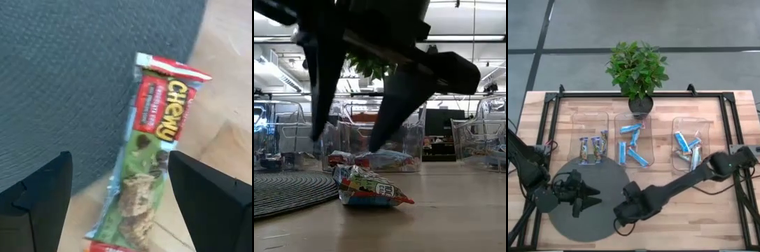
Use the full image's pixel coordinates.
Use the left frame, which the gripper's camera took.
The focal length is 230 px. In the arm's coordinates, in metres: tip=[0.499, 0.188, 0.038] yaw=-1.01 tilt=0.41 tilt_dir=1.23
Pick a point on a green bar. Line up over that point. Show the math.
Green bar: at (151, 161)
Going straight down, the gripper lands at: (131, 156)
Error right in the image ≈ 0.011 m
Error up in the image ≈ -0.003 m
Image right, in the arm's axes = (cos(yaw), sin(yaw)) = (cos(-1.01), sin(-1.01)) = (0.532, -0.847)
Image up, in the arm's axes = (-sin(yaw), cos(yaw)) = (0.847, 0.532)
Move = error right · image right + error up · image up = 0.011 · (0.532, -0.847) + (-0.003) · (0.847, 0.532) = (0.003, -0.011) m
Target = tip + move = (0.499, 0.188) + (0.003, -0.011) = (0.502, 0.177) m
Length of the move = √(0.003² + (-0.011)²) = 0.011 m
Lined up to begin with (within 0.02 m)? 0.011 < 0.02, so yes
